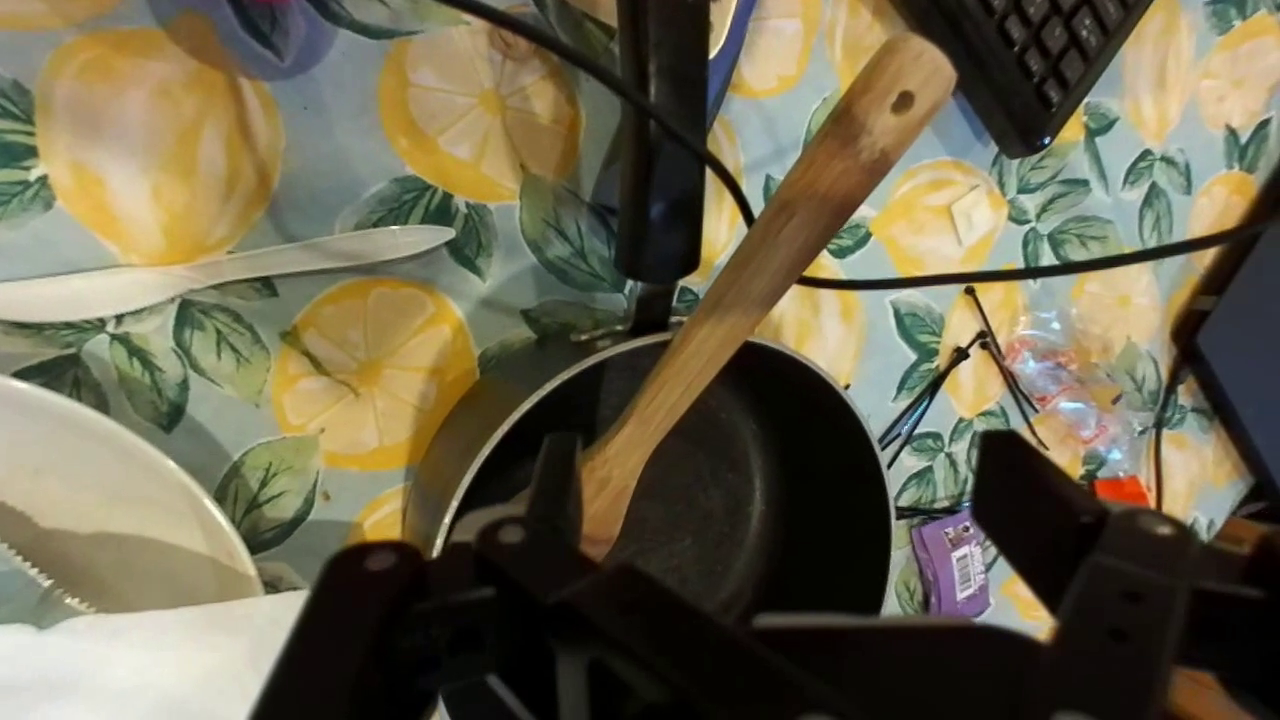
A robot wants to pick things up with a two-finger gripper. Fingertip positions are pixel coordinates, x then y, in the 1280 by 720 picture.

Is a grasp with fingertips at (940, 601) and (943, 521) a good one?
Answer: No

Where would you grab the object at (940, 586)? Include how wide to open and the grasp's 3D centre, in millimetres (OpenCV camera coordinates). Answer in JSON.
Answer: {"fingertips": [[910, 601], [981, 541]], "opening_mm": 60, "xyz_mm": [179, 122, 435]}

